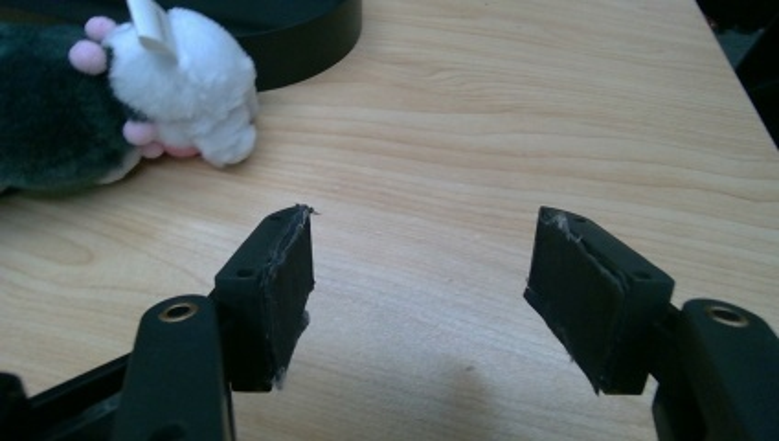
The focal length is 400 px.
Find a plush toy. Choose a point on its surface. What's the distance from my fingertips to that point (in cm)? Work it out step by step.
Where the fingertips would meet: pixel (420, 243), depth ≈ 11.2 cm
Plush toy: pixel (114, 100), depth ≈ 13.7 cm
Forward = object depth - fingertip depth = 13.7 - 11.2 = 2.5 cm
Right of the fingertips ≈ -10.3 cm
Down from the fingertips ≈ -4.8 cm
Total distance = √(forward² + right² + down²) = √(2.5² + (-10.3)² + (-4.8)²) = 11.6 cm
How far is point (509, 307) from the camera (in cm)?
13.8
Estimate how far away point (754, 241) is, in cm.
16.3
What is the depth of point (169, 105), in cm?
13.9
